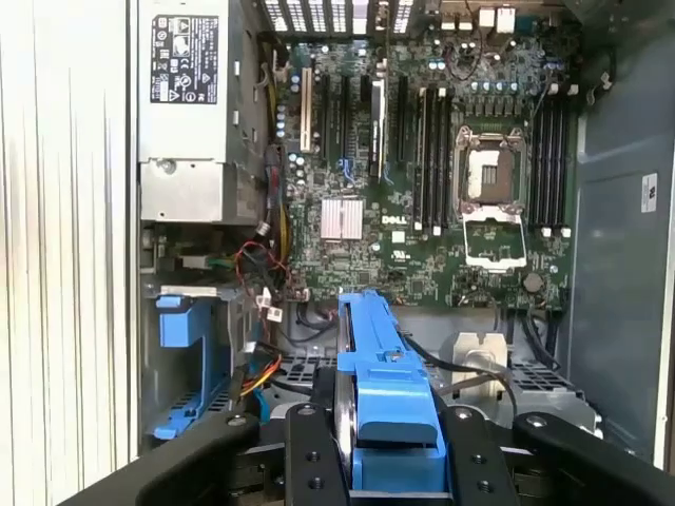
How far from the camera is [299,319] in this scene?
464mm

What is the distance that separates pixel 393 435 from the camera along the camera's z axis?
3.78 inches

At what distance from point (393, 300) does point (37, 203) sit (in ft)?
1.406

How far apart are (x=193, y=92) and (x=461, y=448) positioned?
30.1cm

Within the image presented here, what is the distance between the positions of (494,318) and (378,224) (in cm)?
17.0

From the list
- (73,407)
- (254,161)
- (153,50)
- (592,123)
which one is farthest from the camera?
(73,407)

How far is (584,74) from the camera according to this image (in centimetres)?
43.1

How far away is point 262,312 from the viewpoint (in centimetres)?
40.7

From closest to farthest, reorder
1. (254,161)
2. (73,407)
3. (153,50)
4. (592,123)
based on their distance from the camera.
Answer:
1. (153,50)
2. (254,161)
3. (592,123)
4. (73,407)

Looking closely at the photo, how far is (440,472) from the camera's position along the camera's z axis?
95 mm

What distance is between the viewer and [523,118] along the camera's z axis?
44.3cm

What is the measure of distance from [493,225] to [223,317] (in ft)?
0.971

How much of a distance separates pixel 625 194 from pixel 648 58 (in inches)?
4.43

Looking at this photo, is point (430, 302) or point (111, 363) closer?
point (430, 302)

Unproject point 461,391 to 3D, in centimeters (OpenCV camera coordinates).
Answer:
(11.2, 11.9, 37.3)

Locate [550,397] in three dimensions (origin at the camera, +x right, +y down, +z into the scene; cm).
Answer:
(19.4, 12.7, 37.7)

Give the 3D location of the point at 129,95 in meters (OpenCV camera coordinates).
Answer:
(-0.153, -0.120, 0.304)

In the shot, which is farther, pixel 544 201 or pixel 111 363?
pixel 111 363

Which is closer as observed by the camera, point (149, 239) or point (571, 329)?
point (149, 239)

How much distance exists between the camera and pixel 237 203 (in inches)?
13.83

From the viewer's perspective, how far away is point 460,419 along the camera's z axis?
4.05 inches

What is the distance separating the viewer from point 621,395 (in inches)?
14.07

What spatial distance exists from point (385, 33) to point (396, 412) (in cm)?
40.7
